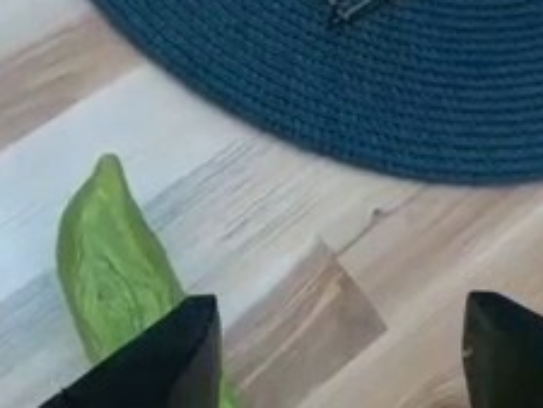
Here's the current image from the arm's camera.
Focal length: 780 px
* **spatial distance the surface at (x=189, y=136) to the surface at (x=148, y=66):** 3.1 cm
* **the surface at (x=15, y=286) camera depth:** 26.3 cm
* **shallower of the surface at (x=141, y=315) and the surface at (x=189, y=136):** the surface at (x=141, y=315)
* **the surface at (x=85, y=155) observed depth:** 27.8 cm
